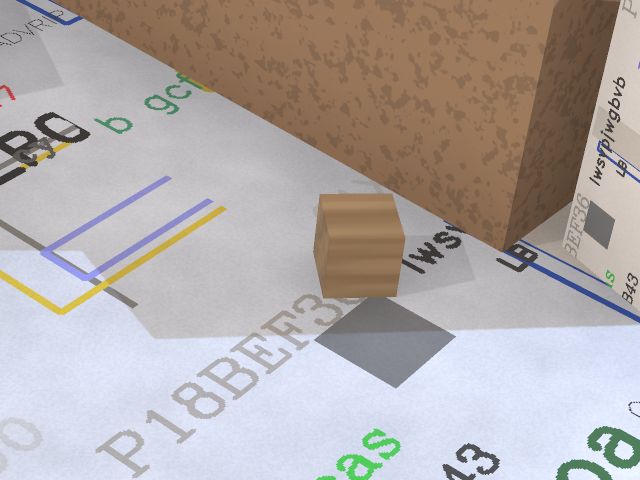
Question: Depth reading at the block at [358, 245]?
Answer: ~38.8 centimetres

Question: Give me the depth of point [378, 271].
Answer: ~39.5 centimetres

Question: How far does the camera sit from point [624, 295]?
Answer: ~40.8 centimetres

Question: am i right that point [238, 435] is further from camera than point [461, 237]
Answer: No

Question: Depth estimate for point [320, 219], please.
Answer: ~40.0 centimetres

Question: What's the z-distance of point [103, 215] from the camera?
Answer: ~41.8 centimetres

